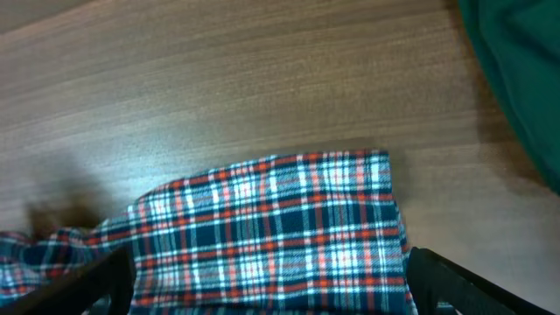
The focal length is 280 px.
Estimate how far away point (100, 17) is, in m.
0.347
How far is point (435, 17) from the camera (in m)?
0.249
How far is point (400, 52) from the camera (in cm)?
25.4
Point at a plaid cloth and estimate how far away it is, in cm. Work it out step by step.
Location: (269, 234)
Endpoints: (57, 232), (403, 232)
Size in pixels = 403 - 57 = 346 px
Physical size: about 33.8 cm
Distance = focal length * physical size / size in pixels = 280 * 33.8 / 346 = 27.4 cm
